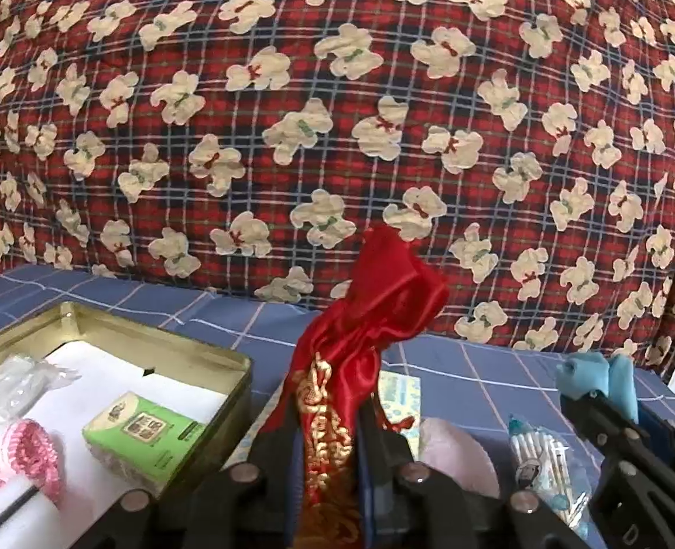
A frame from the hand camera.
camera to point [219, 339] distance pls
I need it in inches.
13.7
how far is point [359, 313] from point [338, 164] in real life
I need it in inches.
12.9
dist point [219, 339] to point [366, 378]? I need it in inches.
11.1
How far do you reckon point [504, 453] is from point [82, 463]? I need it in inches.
12.2
